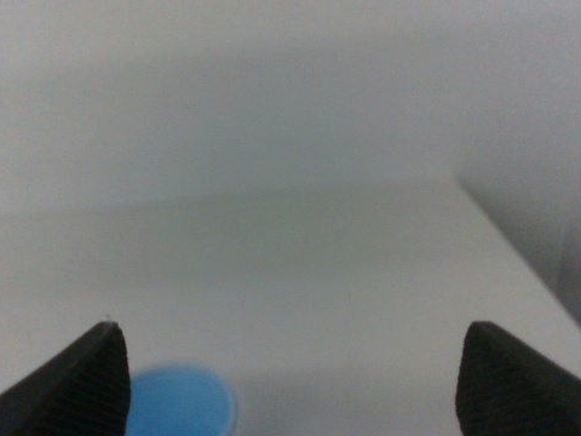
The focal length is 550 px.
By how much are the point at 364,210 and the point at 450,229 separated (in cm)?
9.7

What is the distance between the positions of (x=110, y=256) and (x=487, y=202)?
44.5cm

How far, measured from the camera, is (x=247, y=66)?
591 mm

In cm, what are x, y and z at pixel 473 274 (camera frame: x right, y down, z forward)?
(15.7, 4.8, 48.2)

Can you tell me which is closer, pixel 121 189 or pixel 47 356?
pixel 47 356

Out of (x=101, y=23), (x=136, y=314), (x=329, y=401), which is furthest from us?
(x=101, y=23)

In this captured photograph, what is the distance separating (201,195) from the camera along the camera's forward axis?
2.161 feet

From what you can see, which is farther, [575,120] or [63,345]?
[575,120]

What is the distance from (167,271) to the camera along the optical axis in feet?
1.697

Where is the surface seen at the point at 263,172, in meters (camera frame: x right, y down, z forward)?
(-0.032, -0.054, 0.647)

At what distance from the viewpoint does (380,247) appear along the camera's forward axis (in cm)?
53.0

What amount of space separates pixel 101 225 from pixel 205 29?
9.83 inches

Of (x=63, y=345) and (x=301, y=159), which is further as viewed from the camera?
(x=301, y=159)

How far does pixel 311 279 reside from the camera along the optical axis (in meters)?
0.488

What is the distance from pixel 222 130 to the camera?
2.038 ft

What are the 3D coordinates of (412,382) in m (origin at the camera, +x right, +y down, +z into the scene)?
(0.080, 0.109, 0.369)

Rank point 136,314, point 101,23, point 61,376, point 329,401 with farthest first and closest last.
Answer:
point 101,23 → point 136,314 → point 329,401 → point 61,376

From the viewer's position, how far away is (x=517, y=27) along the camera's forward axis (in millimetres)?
592

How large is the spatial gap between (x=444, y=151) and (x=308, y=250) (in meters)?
0.224

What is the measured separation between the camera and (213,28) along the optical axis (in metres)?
0.572

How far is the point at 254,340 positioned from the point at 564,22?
1.532 ft

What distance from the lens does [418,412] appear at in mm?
346

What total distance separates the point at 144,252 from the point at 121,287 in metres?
0.065
